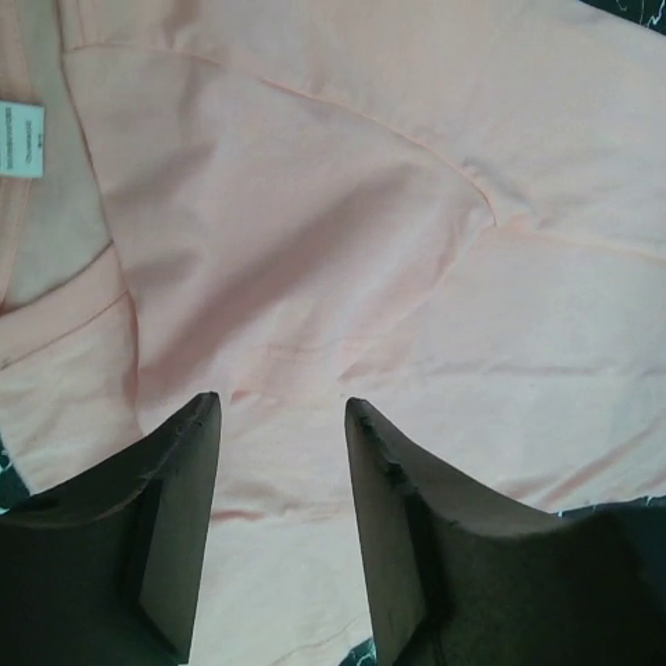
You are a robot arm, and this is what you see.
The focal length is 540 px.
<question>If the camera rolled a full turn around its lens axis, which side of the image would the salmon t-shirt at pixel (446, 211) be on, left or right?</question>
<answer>right</answer>
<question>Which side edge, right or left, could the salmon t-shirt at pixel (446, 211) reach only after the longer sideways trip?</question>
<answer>left</answer>
